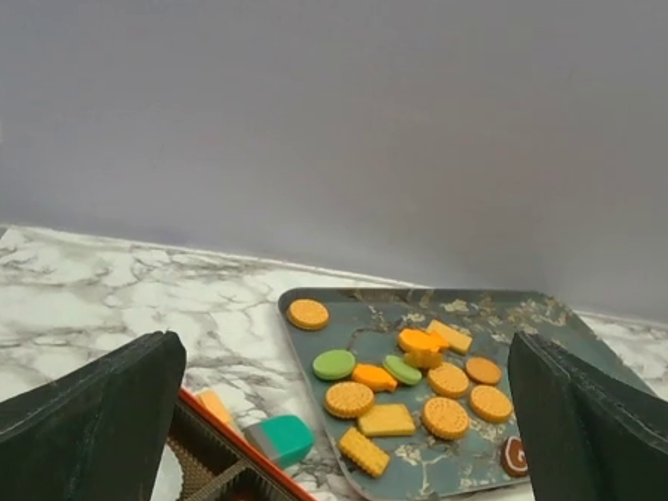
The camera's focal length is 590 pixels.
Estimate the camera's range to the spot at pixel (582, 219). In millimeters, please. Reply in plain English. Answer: The spot at pixel (582, 219) sits 810 mm from the camera.
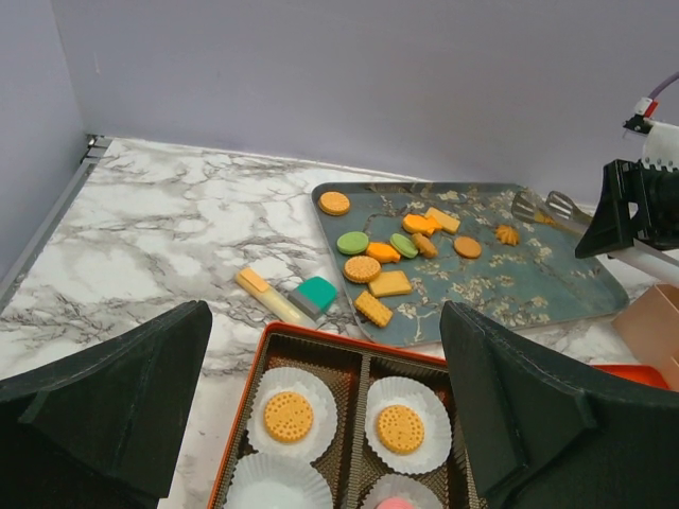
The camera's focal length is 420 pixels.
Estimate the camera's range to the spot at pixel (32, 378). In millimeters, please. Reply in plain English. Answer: The spot at pixel (32, 378) sits 80 mm from the camera.
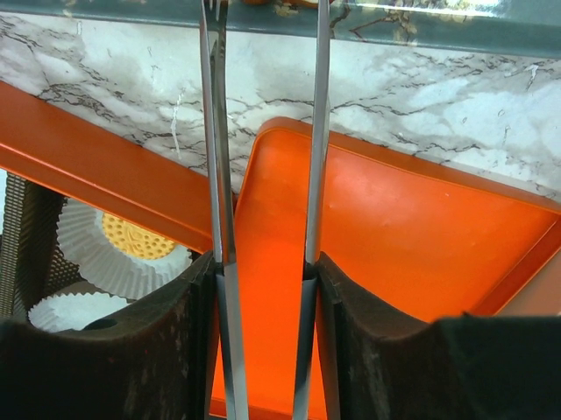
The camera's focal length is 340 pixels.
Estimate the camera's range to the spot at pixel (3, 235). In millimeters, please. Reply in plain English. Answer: The spot at pixel (3, 235) sits 187 mm from the camera.
